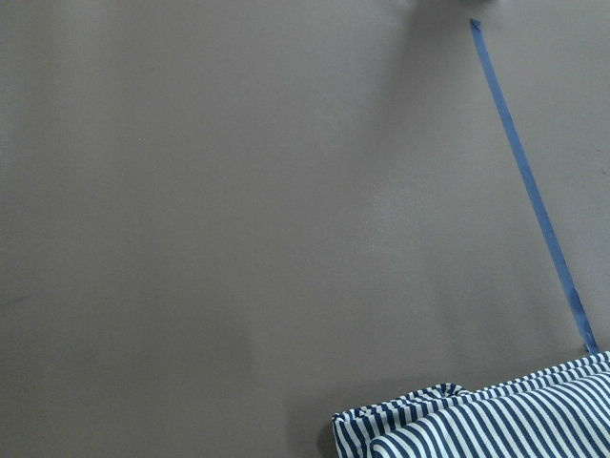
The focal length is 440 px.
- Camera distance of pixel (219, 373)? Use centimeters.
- approximately 25.2cm
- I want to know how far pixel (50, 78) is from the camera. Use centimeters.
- approximately 30.6cm
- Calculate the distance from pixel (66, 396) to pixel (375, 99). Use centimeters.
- approximately 28.7cm
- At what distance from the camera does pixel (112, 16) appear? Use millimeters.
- approximately 337mm
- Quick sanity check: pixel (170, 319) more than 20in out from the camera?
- no
